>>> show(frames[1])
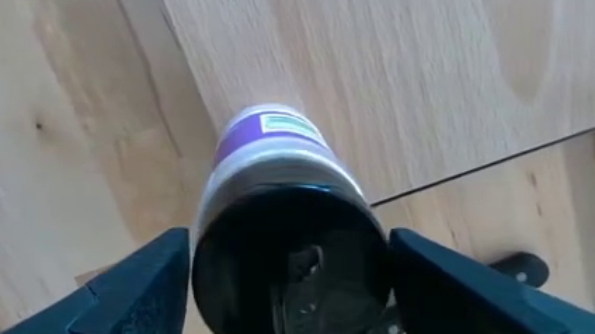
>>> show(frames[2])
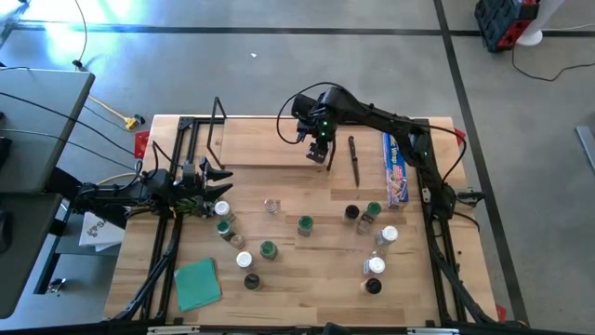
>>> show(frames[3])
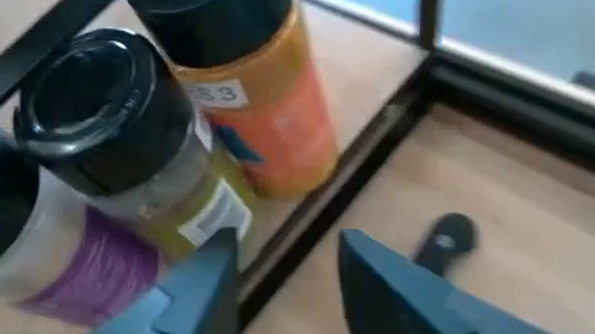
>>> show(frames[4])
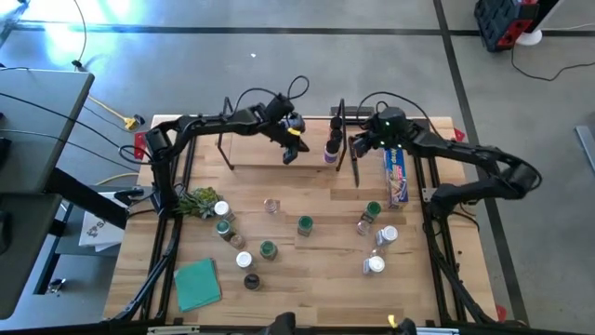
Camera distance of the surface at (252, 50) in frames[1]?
0.191 m
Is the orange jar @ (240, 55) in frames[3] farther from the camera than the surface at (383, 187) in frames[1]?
Nope
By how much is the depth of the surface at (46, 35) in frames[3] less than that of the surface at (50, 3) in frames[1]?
0.134 m
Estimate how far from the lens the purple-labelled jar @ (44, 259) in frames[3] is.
0.121 m
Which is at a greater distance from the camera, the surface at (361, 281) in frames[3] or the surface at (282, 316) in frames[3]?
The surface at (282, 316) in frames[3]
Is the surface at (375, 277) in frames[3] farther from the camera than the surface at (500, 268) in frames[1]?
Nope
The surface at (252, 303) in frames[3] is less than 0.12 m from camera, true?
Nope
